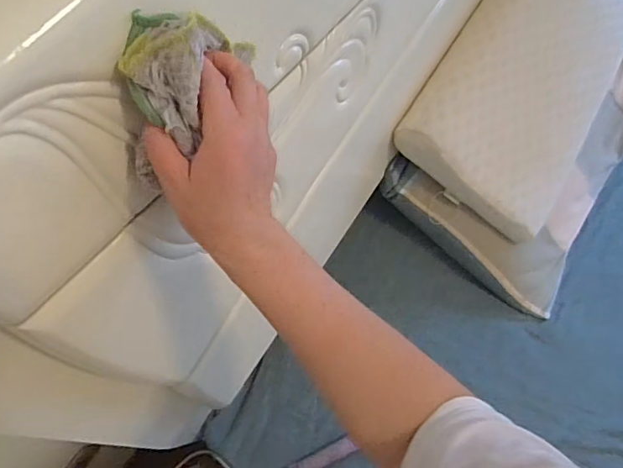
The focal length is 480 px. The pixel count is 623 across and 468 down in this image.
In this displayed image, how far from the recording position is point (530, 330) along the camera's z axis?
2.926ft

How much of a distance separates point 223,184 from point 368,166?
47.9cm

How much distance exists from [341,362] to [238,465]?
1.982 feet

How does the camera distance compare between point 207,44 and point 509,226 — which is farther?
point 509,226

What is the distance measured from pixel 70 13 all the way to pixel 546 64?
2.636 feet

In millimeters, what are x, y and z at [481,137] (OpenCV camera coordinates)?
(279, -159, 758)

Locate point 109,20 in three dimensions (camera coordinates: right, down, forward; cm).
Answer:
(-12.2, -13.0, 28.6)

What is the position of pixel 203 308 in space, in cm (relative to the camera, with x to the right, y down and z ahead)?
(-11.7, 7.9, 54.0)

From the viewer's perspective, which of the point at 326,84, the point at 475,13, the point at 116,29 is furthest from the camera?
the point at 475,13

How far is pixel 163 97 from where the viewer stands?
11.83 inches

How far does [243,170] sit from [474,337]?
720 mm

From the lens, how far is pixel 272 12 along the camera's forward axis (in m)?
0.41

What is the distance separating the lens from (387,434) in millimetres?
331

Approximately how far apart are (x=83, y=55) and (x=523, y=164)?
2.412ft

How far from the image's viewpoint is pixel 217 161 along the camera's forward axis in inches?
12.24

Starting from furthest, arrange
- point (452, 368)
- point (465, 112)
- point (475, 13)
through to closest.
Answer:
point (452, 368) > point (475, 13) > point (465, 112)

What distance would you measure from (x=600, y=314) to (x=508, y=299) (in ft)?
0.69

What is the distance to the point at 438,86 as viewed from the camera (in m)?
0.78

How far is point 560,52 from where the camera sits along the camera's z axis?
2.711 feet

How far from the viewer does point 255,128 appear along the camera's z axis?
0.33m

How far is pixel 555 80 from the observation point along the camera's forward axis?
0.82m

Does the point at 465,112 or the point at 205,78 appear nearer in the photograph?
the point at 205,78

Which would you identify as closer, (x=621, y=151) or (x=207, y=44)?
(x=207, y=44)
